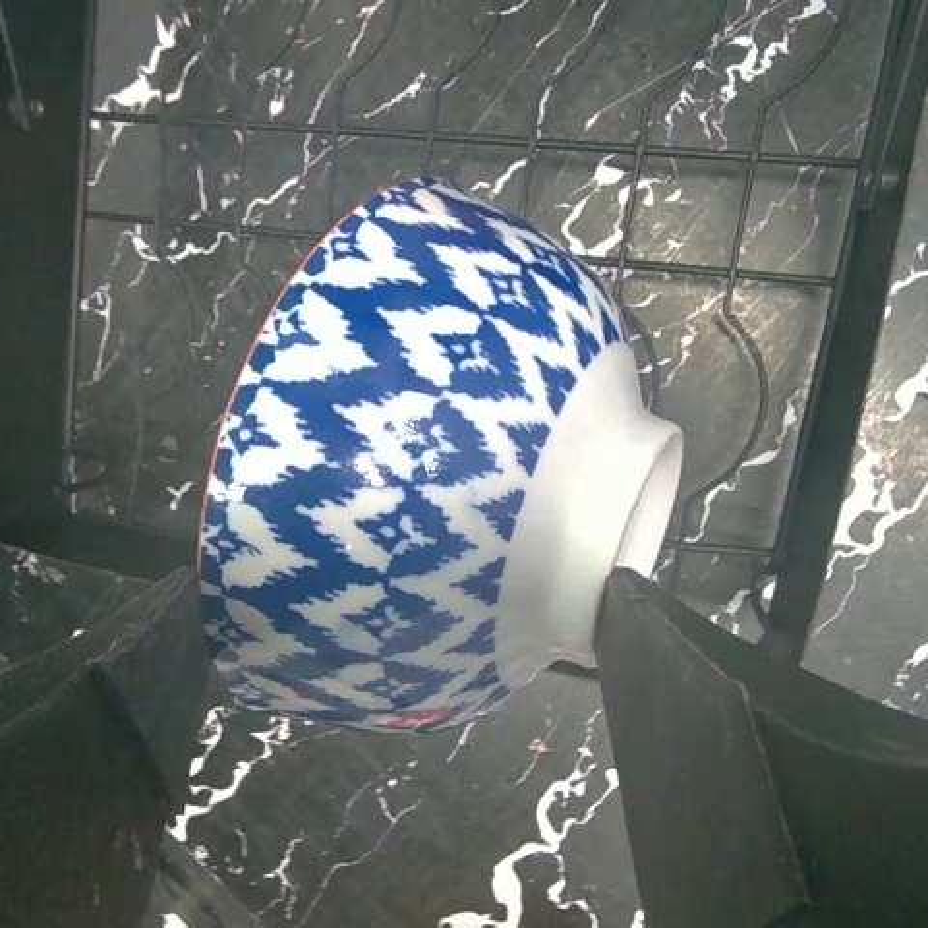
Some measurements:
* **the blue-patterned bowl width across:** 7cm.
* **camera-nearest of the dish rack and the blue-patterned bowl:** The blue-patterned bowl.
* **the blue-patterned bowl len:** 9cm.
